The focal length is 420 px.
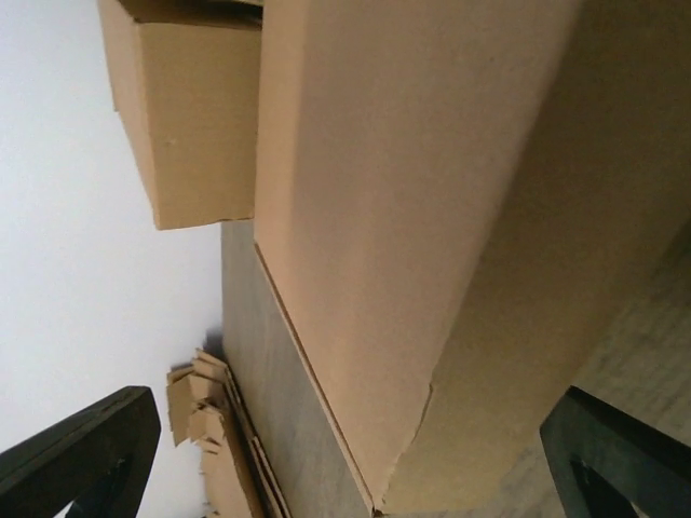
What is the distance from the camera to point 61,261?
490mm

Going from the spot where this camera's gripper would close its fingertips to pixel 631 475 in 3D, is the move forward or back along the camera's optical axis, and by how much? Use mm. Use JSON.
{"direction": "back", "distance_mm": 24}

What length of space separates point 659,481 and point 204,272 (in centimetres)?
58.5

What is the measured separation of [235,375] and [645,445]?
0.59 meters

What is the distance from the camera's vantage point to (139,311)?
0.58 m

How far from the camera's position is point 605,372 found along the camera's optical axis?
12.9 cm

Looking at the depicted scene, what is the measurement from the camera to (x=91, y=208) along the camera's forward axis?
18.65 inches

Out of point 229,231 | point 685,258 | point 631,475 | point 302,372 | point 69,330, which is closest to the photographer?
point 631,475

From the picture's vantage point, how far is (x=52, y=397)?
1.934 ft

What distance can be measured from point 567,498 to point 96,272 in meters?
0.56

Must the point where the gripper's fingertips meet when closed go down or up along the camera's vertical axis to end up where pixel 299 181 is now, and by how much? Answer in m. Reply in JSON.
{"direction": "up", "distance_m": 0.060}

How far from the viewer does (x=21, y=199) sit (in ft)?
1.42

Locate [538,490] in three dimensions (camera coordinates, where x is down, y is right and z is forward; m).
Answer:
(0.089, 0.075, 0.160)

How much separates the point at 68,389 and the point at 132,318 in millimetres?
143

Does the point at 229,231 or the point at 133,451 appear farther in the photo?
the point at 229,231

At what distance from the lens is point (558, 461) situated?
95mm

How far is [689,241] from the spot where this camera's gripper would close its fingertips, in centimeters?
9.4

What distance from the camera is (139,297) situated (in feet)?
1.86

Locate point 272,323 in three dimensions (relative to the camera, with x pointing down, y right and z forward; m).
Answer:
(0.063, -0.069, 0.413)

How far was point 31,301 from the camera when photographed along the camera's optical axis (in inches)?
19.64

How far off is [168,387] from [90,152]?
39.0 cm

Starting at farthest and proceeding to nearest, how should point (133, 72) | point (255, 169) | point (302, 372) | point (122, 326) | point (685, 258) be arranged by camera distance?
point (122, 326) → point (302, 372) → point (255, 169) → point (133, 72) → point (685, 258)

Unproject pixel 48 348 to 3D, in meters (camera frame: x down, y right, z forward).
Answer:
(0.116, -0.384, 0.542)

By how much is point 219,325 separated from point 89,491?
1.993 ft

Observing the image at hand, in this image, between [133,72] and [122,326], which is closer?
[133,72]

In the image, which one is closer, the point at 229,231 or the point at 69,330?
the point at 229,231

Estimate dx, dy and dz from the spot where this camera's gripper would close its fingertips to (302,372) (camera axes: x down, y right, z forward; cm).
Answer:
(6.4, -3.7, 26.8)
